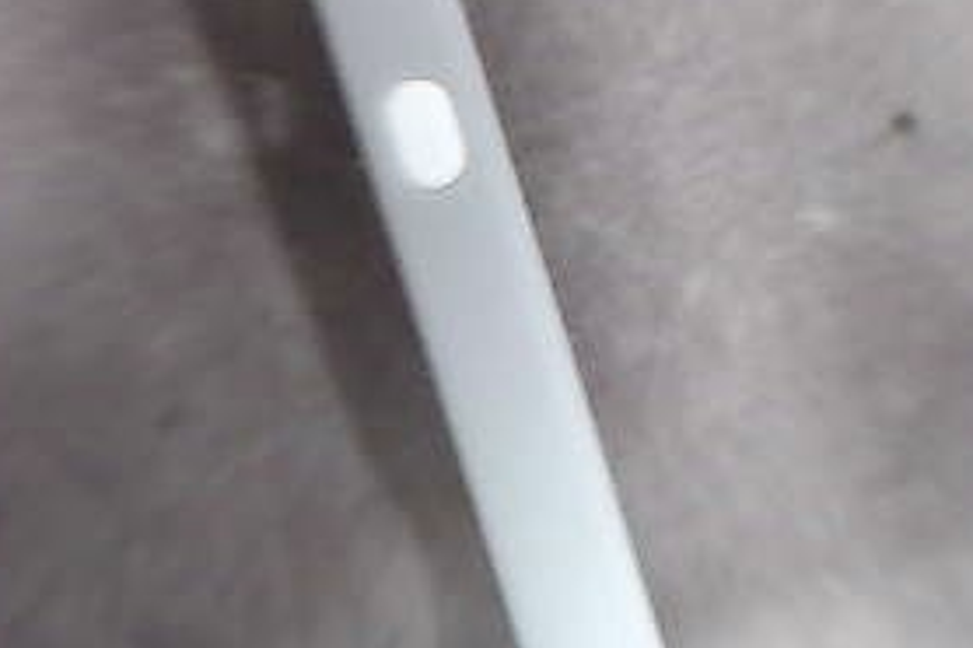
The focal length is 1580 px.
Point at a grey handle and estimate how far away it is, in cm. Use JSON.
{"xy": [509, 464], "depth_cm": 22.0}
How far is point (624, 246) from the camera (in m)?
0.24
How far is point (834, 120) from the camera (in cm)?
24.4
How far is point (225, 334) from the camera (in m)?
0.23
